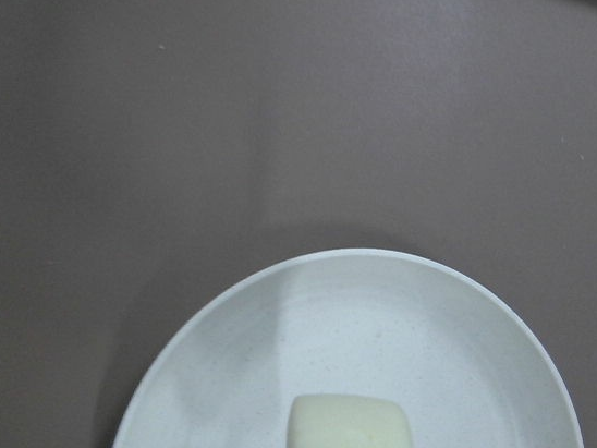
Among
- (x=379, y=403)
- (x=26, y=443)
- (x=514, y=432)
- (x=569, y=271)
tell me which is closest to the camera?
(x=379, y=403)

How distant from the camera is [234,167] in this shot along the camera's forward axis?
9.49 inches

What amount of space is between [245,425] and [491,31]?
234mm

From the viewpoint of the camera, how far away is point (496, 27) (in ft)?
0.878

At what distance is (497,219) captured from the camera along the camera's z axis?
0.842ft

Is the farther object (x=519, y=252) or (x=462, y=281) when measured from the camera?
(x=519, y=252)

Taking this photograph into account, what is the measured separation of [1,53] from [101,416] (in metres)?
0.169

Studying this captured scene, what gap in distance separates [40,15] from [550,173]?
26.3 cm

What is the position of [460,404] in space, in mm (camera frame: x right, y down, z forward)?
(77, 86, 238)

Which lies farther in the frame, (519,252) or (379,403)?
(519,252)

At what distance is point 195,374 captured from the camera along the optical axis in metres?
0.216

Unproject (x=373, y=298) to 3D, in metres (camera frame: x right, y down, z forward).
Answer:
(0.035, 0.035, 0.235)

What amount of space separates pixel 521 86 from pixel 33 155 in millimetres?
244

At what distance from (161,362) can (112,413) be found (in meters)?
0.039

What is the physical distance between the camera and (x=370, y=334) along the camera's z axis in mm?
236

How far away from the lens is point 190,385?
0.708 feet

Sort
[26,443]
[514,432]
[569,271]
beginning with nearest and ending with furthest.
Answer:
[26,443], [514,432], [569,271]

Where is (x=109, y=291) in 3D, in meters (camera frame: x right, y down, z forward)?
(-0.084, 0.030, 0.227)

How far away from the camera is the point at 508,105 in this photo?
0.264m

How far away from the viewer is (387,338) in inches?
9.33

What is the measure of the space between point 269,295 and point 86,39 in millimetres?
146

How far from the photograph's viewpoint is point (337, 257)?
0.736 feet

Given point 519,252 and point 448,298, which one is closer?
point 448,298
